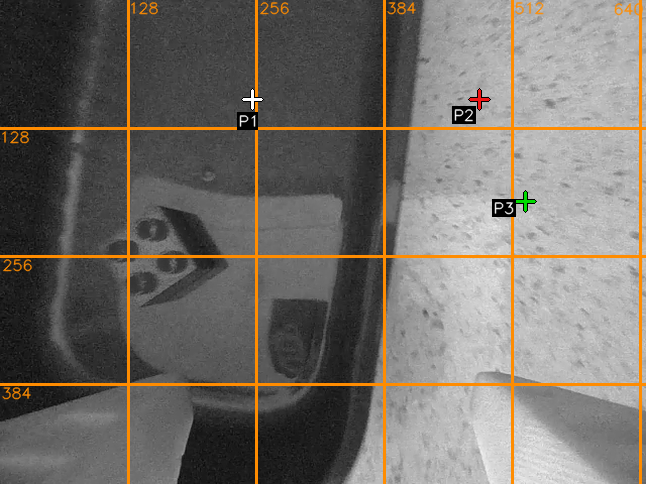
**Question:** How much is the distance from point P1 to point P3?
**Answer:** Just about 129 mm.

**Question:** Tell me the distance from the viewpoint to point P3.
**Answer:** Roughly 169 mm.

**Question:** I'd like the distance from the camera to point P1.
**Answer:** Its depth is about 179 mm.

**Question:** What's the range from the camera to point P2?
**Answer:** It's 173 mm away.

